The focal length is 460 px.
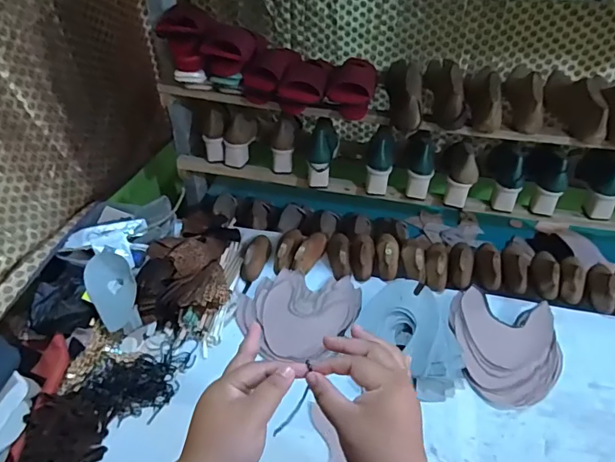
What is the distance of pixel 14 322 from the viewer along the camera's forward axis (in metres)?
0.90

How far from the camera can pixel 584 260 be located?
1.21 meters

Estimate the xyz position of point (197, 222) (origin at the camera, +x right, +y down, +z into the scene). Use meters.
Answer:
(-0.272, -0.020, 1.136)

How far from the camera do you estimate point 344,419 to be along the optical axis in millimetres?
387

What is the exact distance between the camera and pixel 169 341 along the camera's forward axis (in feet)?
2.90

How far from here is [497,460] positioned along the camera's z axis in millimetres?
730

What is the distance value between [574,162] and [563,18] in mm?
334

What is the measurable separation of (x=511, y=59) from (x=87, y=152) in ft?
3.46

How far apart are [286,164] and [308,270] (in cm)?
26.1

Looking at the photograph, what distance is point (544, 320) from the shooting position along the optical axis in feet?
2.88

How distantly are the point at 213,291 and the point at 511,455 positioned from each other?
1.934 ft

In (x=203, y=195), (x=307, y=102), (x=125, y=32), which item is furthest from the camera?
(x=203, y=195)

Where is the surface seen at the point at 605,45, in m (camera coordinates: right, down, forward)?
(0.701, -0.437, 1.089)

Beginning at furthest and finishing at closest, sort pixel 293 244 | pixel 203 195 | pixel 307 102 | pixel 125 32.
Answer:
pixel 203 195 > pixel 125 32 > pixel 293 244 > pixel 307 102

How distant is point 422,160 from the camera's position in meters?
1.02

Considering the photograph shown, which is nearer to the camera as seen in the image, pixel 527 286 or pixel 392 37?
pixel 527 286

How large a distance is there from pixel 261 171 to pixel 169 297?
1.336ft

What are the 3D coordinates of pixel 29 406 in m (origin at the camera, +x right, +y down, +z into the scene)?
(-0.470, 0.295, 0.779)

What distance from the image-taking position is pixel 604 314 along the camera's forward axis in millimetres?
932

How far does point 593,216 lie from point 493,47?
18.33 inches

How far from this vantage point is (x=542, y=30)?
3.599 ft

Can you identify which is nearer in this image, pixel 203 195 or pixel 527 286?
pixel 527 286

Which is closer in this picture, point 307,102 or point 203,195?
point 307,102
